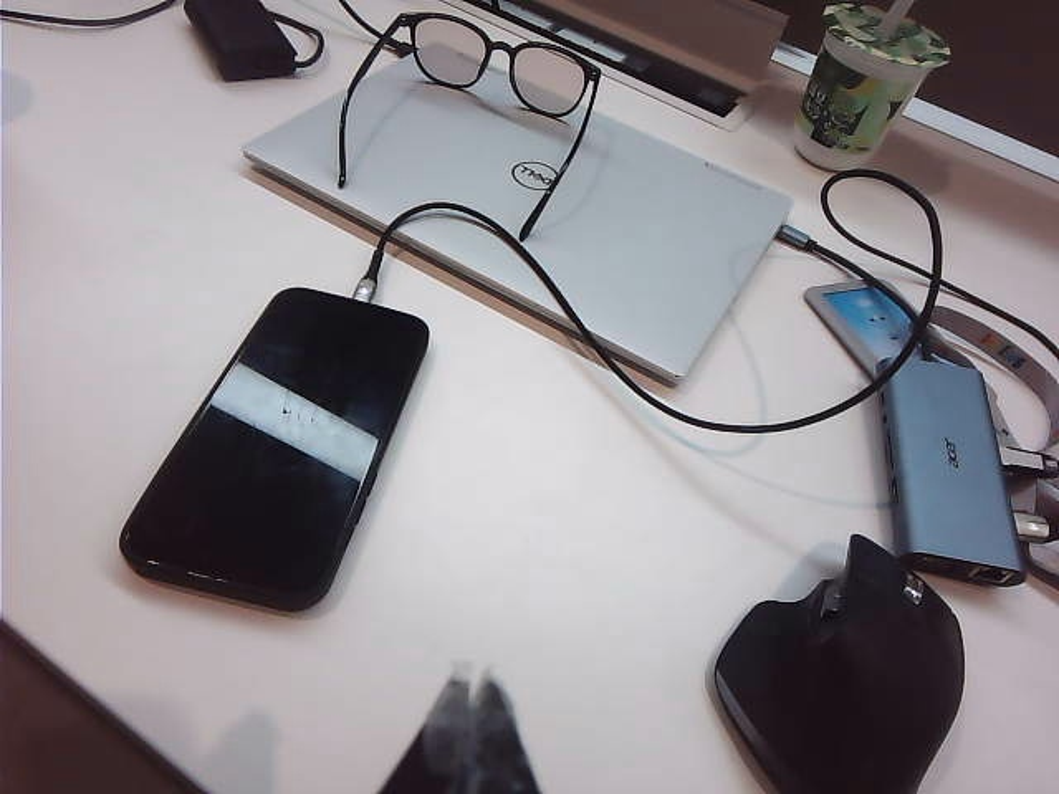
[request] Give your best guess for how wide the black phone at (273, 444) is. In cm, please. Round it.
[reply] 8
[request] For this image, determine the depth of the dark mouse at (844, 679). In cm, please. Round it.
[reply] 26
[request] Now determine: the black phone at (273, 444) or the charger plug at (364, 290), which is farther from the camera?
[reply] charger plug
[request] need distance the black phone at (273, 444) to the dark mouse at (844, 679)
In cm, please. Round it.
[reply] 24
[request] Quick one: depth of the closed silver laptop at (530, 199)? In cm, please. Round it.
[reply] 47
